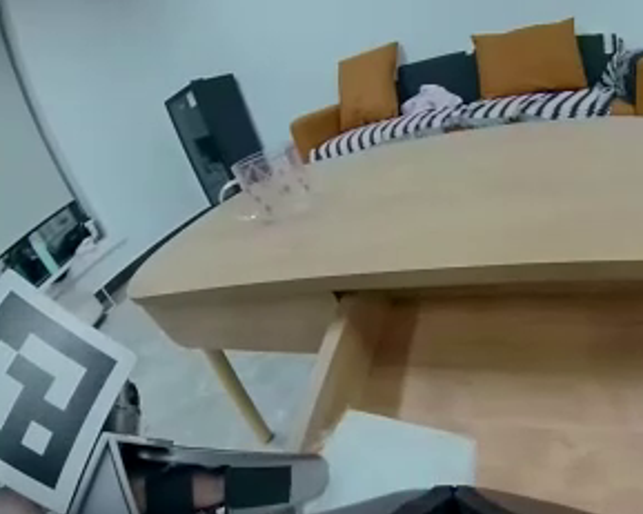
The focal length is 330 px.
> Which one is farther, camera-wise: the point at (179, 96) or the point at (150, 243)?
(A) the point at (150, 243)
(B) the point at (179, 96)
A
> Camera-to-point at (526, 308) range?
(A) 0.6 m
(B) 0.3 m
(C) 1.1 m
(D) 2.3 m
B
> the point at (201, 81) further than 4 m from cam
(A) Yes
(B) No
B
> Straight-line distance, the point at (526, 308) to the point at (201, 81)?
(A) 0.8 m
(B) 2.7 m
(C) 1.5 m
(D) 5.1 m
B
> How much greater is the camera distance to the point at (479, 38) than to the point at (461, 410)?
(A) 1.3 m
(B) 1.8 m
A
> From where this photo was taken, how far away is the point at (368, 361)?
0.3 m
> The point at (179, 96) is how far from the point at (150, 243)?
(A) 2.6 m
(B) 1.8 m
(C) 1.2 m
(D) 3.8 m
C
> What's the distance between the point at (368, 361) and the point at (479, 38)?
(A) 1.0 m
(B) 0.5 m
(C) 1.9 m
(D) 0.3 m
C
